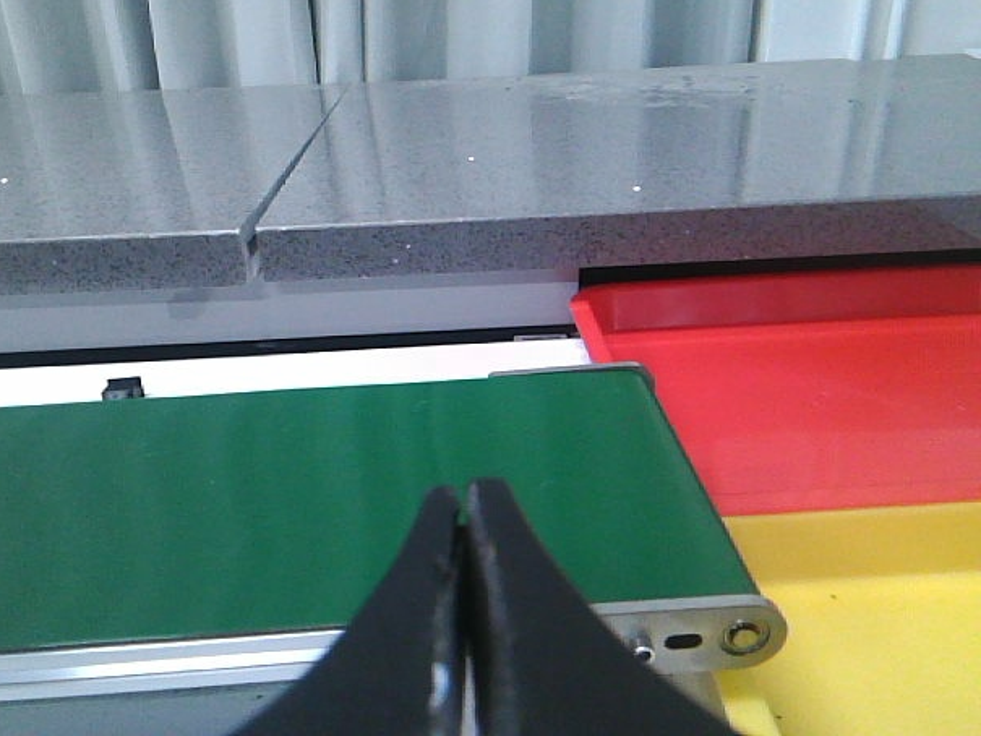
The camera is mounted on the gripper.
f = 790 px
**Question:** Would the part of the yellow tray at 874,589 be in the half of this photo touching the neighbouring image if the neighbour went on the right?
**Answer:** Yes

**Question:** If this photo were cut into a left photo and a right photo, which one, left or right, would the yellow tray at 874,589 mostly be missing from?
**Answer:** Left

**Question:** After spinning the image half a turn, is the red tray at 816,388 on the right-hand side?
**Answer:** No

